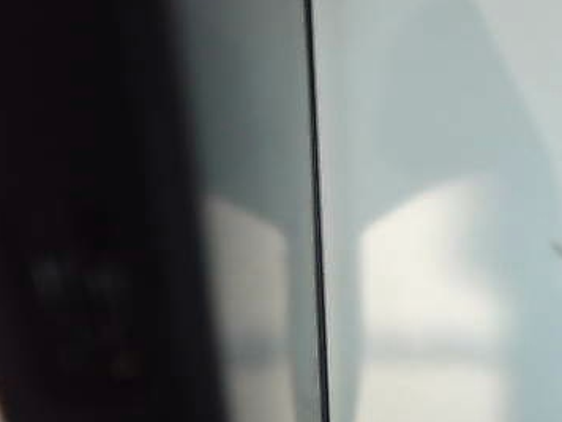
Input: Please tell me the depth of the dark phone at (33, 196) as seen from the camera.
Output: Roughly 0.137 m from the viewpoint.
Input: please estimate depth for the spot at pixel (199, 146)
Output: The camera is 0.125 m from the spot at pixel (199, 146).
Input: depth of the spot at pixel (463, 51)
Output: Roughly 0.109 m.
